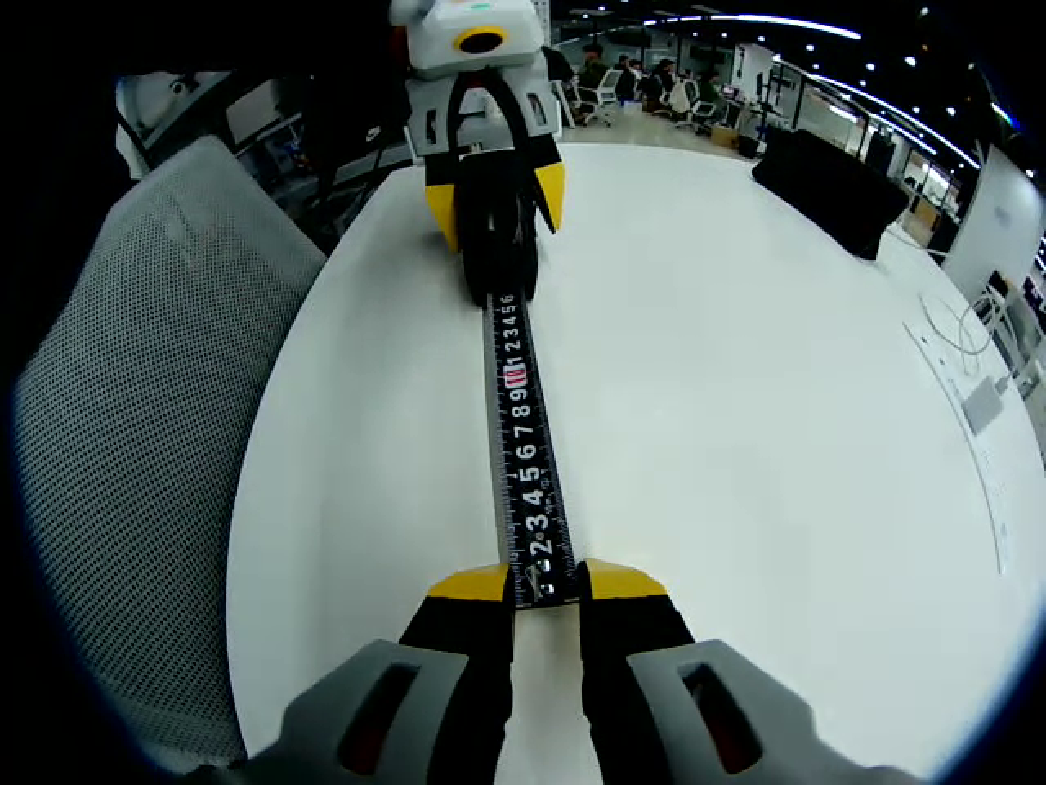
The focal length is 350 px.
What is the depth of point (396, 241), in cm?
27.6
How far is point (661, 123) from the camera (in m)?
3.392
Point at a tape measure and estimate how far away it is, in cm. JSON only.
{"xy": [531, 514], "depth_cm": 12.7}
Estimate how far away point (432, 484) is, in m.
0.147
